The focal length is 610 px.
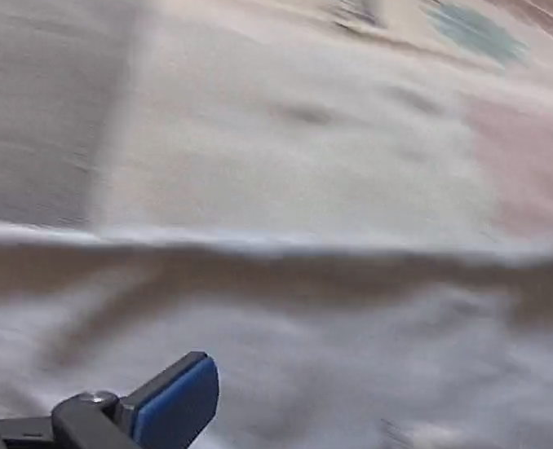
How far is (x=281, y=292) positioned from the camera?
0.692 ft

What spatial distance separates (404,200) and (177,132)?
0.102 meters

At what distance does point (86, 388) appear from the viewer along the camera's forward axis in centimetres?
17.6

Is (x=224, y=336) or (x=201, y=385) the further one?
(x=224, y=336)

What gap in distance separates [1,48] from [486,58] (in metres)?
0.288

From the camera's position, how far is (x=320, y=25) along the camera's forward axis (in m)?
0.334

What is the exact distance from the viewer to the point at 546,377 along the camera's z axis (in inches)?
8.34

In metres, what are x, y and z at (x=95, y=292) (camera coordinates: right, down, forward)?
(-0.060, 0.022, 0.194)

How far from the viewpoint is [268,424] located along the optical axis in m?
0.181

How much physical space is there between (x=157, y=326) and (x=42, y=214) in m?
0.061

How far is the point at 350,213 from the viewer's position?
24.8cm

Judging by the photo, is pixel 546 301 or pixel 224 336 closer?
pixel 224 336

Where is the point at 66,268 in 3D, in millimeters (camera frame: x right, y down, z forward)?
(-71, 14, 195)

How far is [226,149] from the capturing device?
0.830 ft

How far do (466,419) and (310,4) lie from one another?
25.3cm

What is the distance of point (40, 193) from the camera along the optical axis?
21.7cm

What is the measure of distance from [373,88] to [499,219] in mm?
96

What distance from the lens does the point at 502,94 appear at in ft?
1.116

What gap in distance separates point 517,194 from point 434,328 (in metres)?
0.105

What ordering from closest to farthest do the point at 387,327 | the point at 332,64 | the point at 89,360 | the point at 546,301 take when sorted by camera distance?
1. the point at 89,360
2. the point at 387,327
3. the point at 546,301
4. the point at 332,64

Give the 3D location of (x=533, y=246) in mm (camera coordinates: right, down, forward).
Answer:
(113, 10, 253)

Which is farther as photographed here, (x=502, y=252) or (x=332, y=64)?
(x=332, y=64)

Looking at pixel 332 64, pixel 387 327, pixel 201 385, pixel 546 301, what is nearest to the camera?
pixel 201 385
